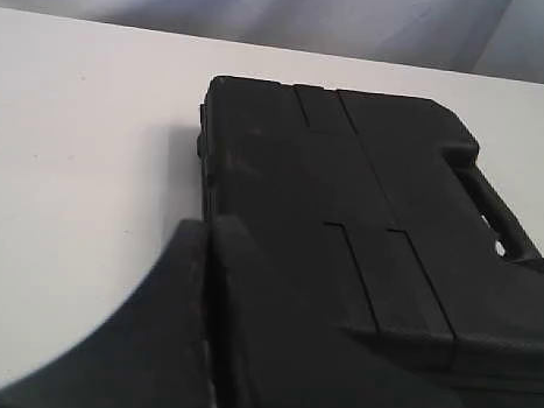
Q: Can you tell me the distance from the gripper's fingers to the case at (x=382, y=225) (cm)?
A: Roughly 24.6 cm
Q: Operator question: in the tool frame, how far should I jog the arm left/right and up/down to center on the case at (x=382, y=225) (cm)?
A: Right by 10.3 cm, then down by 10.1 cm
